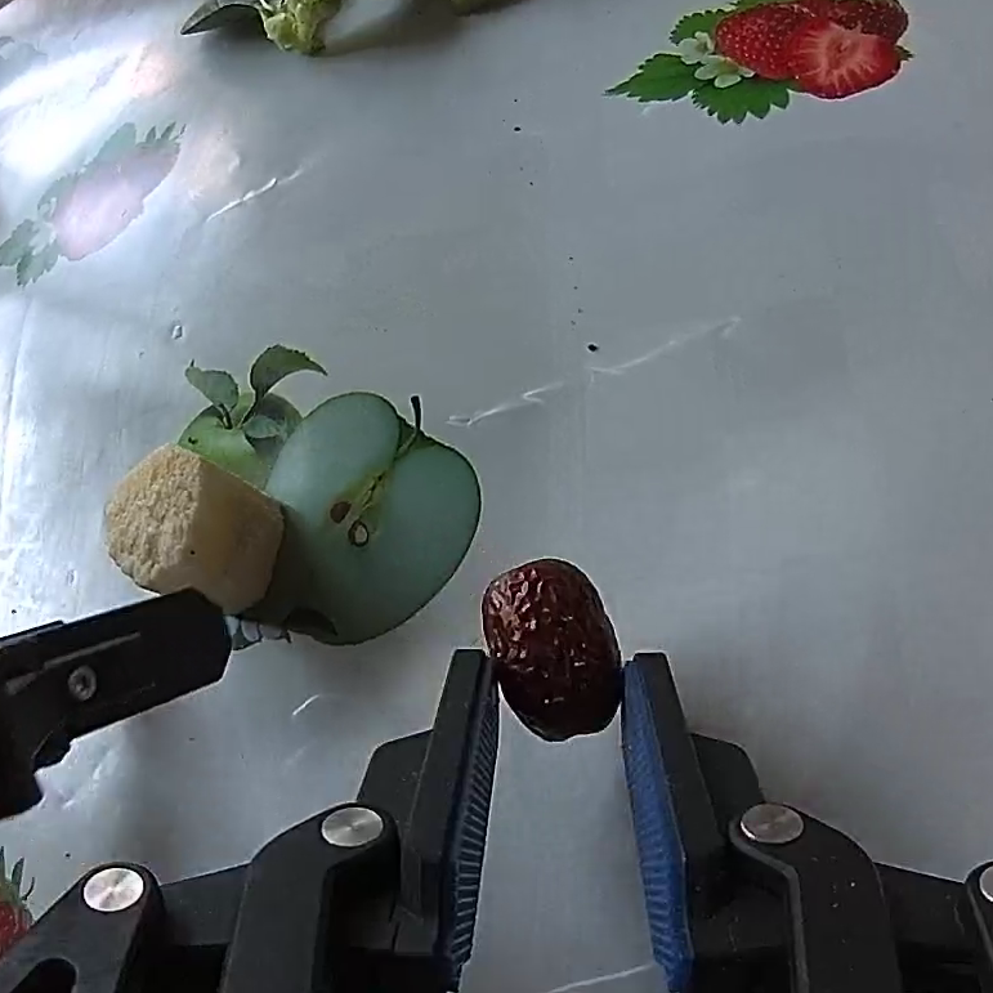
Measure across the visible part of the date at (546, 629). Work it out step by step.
Actual size ≈ 3.0 cm
Edges: (523, 563), (584, 735)
Apparent size = sqrt((584 - 523)^2 + (735 - 563)^2) = 182 px
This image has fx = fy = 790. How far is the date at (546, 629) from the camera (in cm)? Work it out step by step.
Distance from the camera = focal length * actual size / apparent size = 790 * 3.0 / 182 = 13.0 cm
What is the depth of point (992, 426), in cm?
14.0
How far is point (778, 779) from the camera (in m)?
0.124
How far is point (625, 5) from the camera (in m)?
0.230
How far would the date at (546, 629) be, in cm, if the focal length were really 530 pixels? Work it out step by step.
Distance from the camera = focal length * actual size / apparent size = 530 * 3.0 / 182 = 8.7 cm
